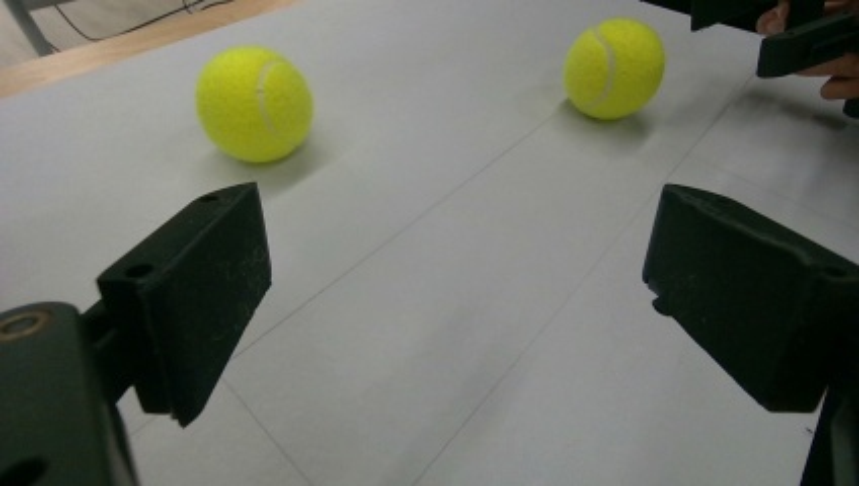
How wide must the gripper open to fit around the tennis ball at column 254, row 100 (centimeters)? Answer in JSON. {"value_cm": 6.1}
